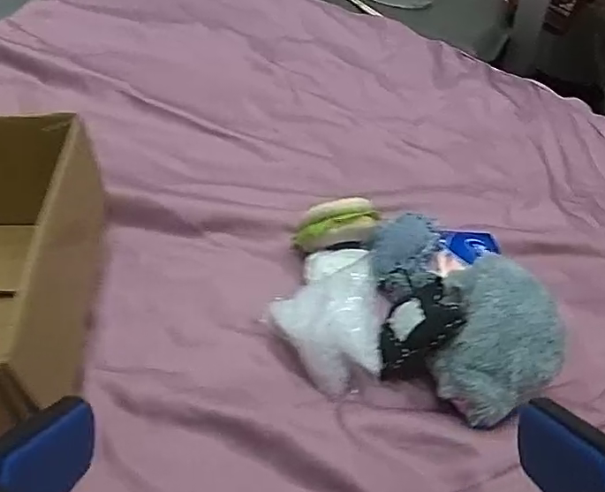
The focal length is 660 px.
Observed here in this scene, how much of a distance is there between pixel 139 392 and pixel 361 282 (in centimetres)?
14.4

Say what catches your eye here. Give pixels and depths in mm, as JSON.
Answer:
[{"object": "bed", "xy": [225, 81], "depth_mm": 603}]

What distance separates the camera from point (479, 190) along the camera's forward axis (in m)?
0.535

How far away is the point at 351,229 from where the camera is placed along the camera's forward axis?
16.21 inches

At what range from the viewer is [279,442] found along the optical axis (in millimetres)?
338

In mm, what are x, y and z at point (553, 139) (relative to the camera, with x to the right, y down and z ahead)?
(240, -103, 594)

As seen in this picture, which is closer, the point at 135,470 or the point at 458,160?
the point at 135,470

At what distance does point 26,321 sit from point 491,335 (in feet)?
0.788

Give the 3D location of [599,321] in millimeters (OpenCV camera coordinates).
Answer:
(221, 56, 453)

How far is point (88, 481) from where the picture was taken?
31.6cm

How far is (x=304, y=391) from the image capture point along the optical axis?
36.6 cm

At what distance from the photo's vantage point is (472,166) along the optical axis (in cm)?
55.9

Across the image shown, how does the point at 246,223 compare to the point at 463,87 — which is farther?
the point at 463,87

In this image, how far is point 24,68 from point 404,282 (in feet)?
1.381

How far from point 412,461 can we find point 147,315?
7.19 inches

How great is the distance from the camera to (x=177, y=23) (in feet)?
2.189

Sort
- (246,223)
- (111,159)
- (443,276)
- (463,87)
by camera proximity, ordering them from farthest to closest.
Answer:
(463,87) → (111,159) → (246,223) → (443,276)

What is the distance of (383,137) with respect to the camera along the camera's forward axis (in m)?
0.574
